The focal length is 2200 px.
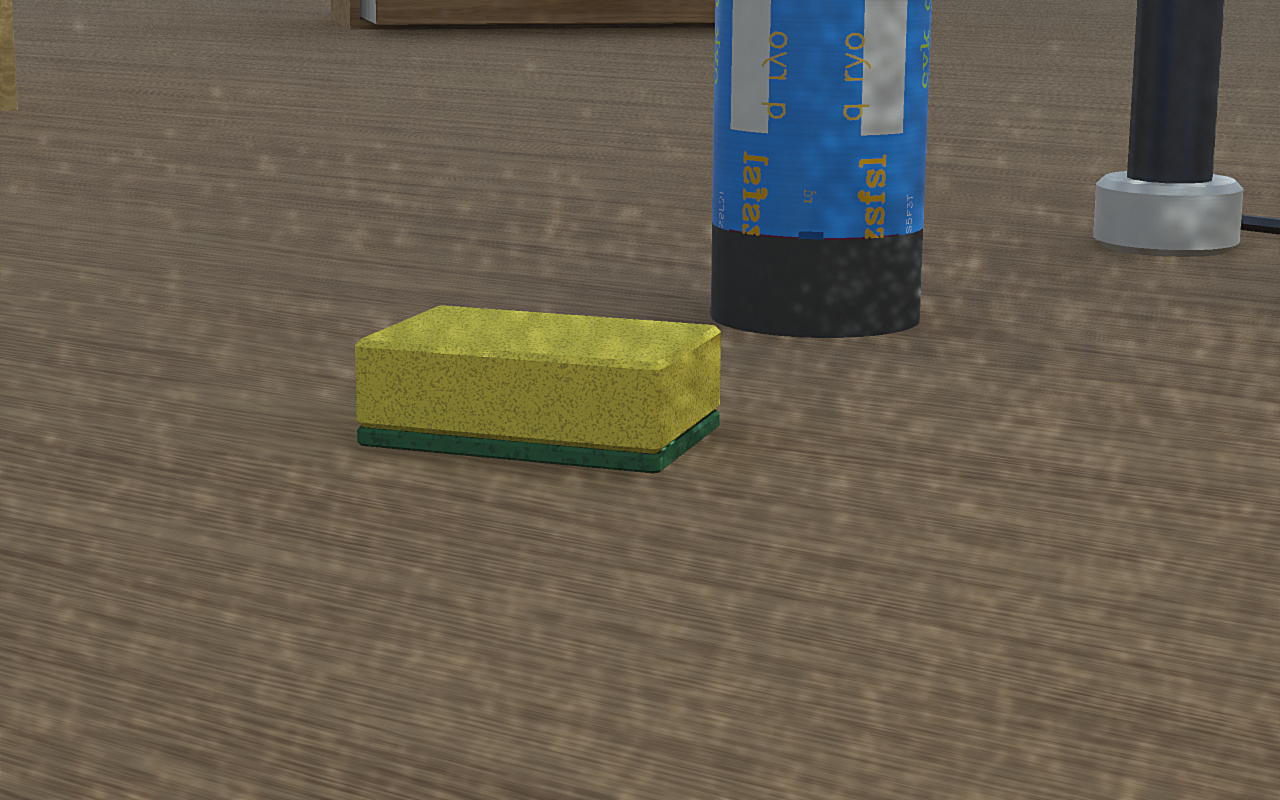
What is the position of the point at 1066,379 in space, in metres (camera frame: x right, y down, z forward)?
(0.158, -0.008, 0.812)

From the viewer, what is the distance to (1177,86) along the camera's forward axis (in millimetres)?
1083

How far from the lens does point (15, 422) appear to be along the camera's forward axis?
73.3cm

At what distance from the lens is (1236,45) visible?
8.666ft

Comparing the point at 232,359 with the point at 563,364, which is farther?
the point at 232,359

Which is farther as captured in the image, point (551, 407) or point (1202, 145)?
point (1202, 145)

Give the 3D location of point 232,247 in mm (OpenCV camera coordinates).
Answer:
(-203, -76, 1094)

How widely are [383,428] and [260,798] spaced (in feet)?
0.918

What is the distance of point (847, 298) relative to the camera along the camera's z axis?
0.881 metres

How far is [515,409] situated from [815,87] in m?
0.242

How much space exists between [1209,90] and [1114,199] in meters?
0.070

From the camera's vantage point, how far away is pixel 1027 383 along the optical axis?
0.805m

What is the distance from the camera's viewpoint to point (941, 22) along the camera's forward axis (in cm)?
306.2

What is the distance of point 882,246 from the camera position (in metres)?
0.882

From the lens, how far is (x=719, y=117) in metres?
0.894

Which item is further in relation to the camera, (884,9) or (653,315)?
(653,315)

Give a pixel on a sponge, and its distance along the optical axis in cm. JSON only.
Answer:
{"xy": [539, 387], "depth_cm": 68.1}

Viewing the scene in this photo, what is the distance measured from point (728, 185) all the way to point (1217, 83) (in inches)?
12.94
